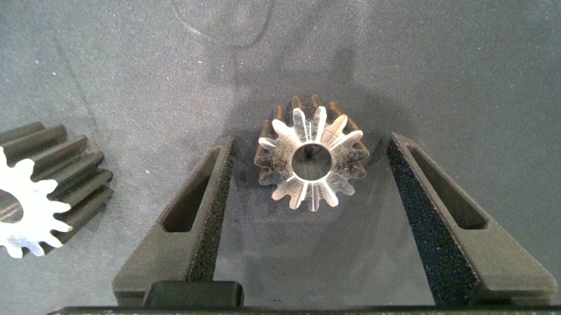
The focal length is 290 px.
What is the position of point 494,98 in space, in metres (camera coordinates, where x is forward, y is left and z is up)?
(0.120, -0.089, 0.025)

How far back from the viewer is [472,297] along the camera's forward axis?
0.215 feet

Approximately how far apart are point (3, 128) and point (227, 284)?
13.8 centimetres

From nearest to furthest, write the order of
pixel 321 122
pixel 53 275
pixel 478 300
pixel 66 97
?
pixel 478 300
pixel 321 122
pixel 66 97
pixel 53 275

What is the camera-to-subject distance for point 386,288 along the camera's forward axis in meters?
0.160

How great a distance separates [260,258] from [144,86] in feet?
0.336

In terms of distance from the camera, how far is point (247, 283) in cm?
16.0

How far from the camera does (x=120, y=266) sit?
0.156 m

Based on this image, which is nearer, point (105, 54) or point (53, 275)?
point (105, 54)

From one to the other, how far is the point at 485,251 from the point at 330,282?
10.3 cm

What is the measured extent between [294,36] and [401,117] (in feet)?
0.187

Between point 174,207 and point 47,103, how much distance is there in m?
0.088

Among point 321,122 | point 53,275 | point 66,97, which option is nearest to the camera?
point 321,122

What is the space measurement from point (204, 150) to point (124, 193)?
0.048 m

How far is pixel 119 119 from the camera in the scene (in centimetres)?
12.5

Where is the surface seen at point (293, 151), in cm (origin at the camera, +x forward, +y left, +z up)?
(10.3, -0.3, 0.2)

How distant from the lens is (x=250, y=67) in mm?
116

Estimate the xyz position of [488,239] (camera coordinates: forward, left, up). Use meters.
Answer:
(0.073, -0.053, -0.021)

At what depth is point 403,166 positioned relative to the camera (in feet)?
0.342

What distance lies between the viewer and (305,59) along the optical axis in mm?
115

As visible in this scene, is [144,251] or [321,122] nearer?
[144,251]

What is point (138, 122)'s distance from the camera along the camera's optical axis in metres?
0.125

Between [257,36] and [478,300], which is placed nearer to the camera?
[478,300]
